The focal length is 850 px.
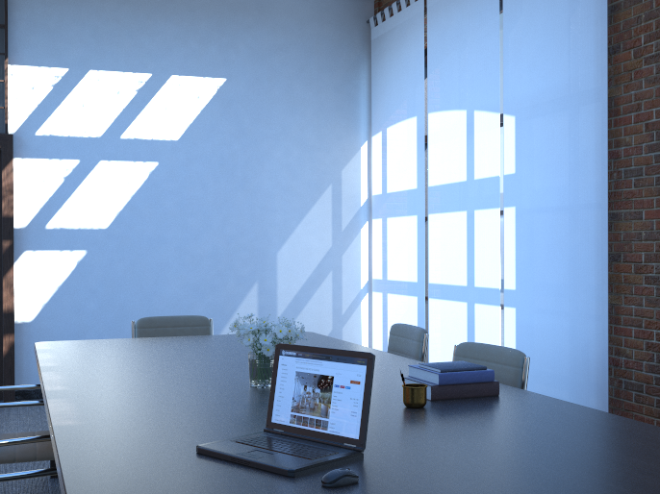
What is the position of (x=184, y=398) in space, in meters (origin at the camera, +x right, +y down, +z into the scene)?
(-0.55, 0.58, 3.23)

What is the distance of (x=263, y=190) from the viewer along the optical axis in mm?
8603

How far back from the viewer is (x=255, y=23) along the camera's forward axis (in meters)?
8.58

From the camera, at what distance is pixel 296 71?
344 inches

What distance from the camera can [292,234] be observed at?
8.71m

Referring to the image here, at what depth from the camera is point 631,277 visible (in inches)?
208

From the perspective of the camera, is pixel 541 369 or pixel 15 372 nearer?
pixel 541 369

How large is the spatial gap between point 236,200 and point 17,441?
5.36m

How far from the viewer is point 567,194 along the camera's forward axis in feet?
19.0

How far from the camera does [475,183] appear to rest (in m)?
6.91

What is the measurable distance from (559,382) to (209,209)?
3.98 metres

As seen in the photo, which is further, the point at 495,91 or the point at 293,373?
the point at 495,91

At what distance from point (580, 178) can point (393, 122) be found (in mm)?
3030

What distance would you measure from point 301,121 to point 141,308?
97.6 inches

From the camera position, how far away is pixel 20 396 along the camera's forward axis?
25.5ft

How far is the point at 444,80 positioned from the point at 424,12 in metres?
0.95

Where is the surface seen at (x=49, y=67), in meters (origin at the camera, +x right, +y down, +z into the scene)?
(-2.60, -1.67, 7.89)

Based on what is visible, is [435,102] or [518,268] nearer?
[518,268]

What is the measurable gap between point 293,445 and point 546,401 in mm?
1202

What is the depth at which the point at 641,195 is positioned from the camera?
17.1ft

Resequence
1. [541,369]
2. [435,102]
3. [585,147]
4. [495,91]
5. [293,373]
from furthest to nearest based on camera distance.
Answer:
[435,102], [495,91], [541,369], [585,147], [293,373]

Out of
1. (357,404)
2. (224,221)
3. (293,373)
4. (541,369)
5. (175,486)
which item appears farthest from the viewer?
(224,221)

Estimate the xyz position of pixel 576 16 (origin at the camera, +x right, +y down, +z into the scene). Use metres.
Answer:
(1.63, -1.52, 5.68)
